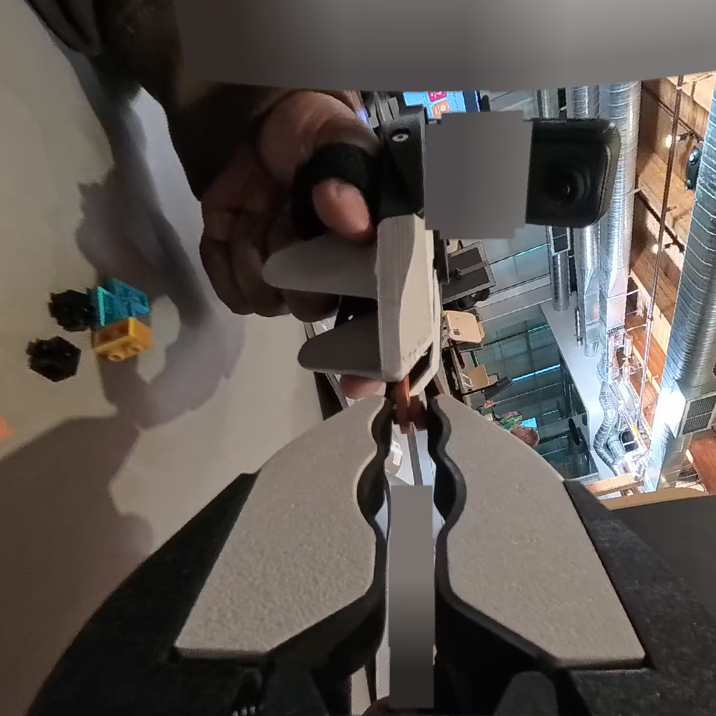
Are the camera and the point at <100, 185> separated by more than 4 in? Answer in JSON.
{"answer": true}

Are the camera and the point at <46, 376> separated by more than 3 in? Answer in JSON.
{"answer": true}

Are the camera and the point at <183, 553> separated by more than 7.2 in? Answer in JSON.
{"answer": false}

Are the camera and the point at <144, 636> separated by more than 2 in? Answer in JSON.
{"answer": true}

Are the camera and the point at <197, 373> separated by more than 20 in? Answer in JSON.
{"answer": false}

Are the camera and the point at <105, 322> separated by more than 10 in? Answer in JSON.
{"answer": false}

